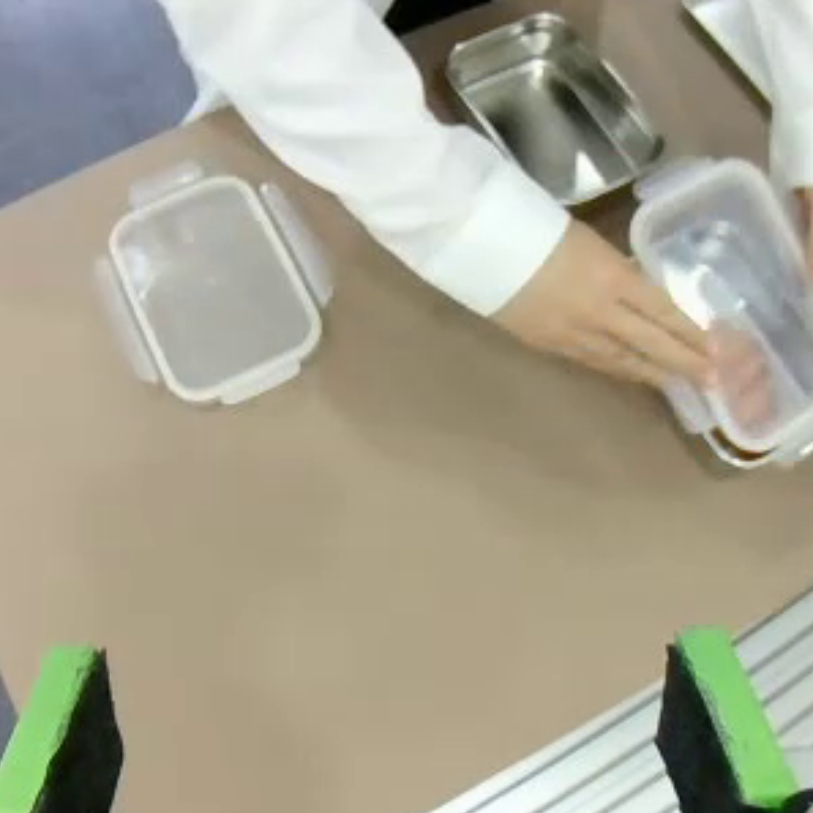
Edge to edge, the container located at (211, 271) spans 17.6 cm.
